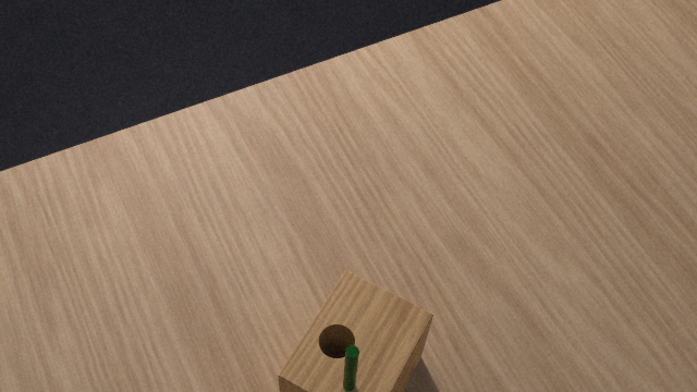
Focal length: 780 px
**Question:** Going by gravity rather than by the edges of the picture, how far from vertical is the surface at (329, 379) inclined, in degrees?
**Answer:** 90

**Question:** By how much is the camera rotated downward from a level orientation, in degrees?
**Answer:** 56

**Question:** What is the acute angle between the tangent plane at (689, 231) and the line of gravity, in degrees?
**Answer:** 90

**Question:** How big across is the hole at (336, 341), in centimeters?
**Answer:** 2

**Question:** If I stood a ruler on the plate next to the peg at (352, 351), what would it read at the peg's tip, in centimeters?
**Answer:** 4

